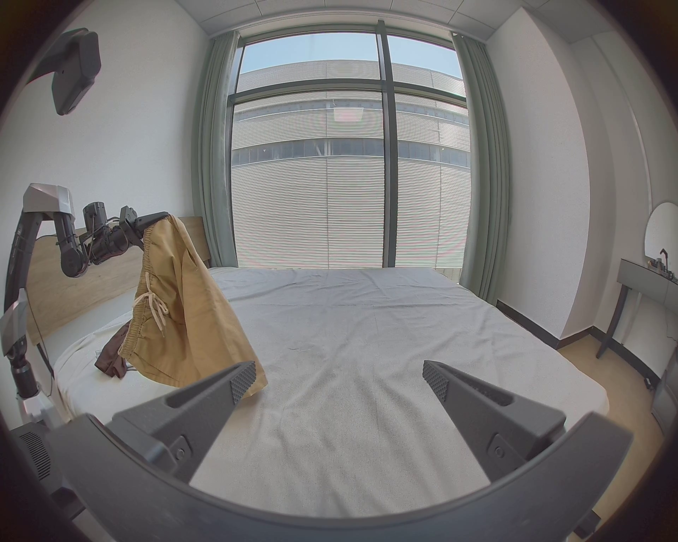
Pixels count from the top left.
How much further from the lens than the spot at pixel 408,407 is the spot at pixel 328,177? Around 1.12 m
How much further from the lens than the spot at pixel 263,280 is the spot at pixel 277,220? Around 0.34 m
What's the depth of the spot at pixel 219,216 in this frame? Around 1.34 m
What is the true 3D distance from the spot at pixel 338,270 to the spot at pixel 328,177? Around 0.79 m
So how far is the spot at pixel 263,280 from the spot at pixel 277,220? Around 0.61 m
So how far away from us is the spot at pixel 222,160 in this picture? Around 1.23 m
